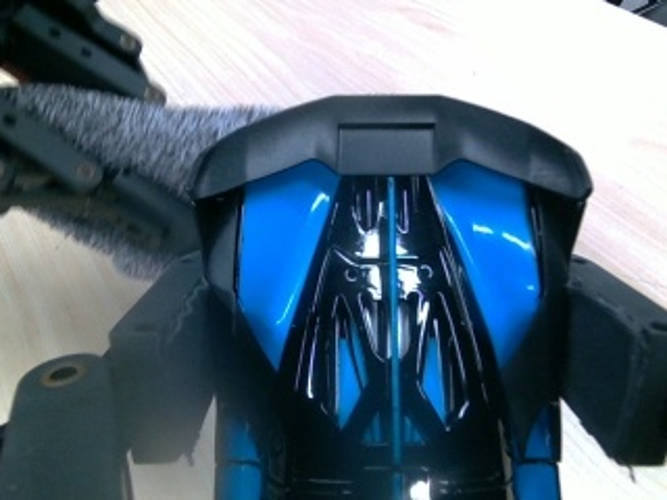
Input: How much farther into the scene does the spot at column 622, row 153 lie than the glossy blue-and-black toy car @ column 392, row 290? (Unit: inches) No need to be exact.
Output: About 7 inches.
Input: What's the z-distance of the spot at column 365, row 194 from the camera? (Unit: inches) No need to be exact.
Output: About 3 inches.
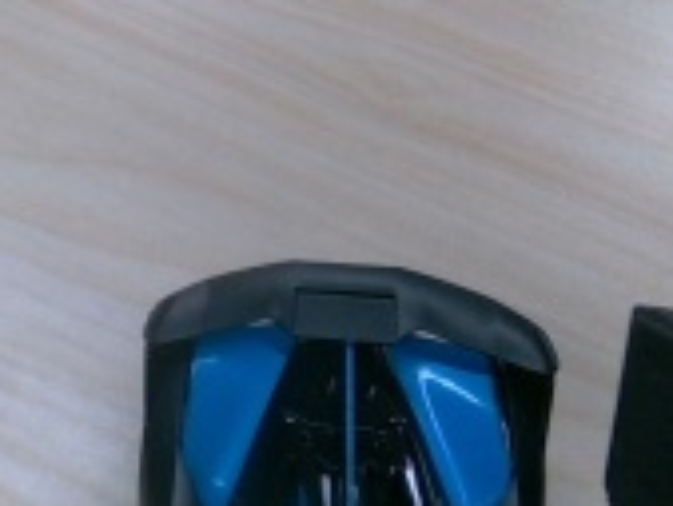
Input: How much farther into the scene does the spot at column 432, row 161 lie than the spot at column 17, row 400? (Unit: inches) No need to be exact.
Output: About 2 inches.
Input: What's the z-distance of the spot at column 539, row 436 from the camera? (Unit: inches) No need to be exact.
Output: About 6 inches.
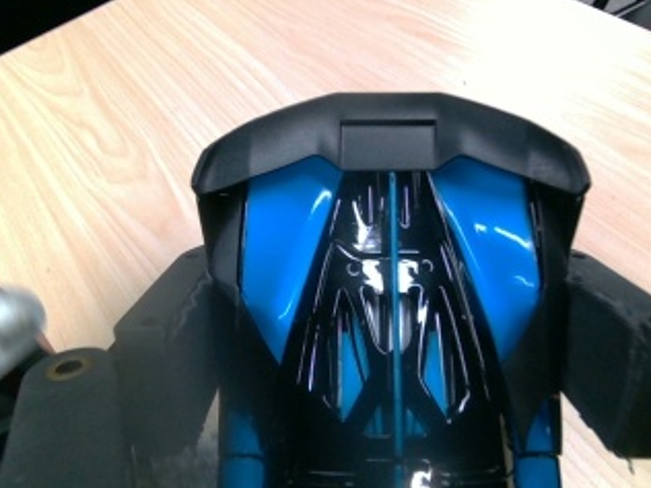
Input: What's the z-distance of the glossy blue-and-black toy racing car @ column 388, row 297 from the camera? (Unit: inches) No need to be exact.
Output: About 3 inches.
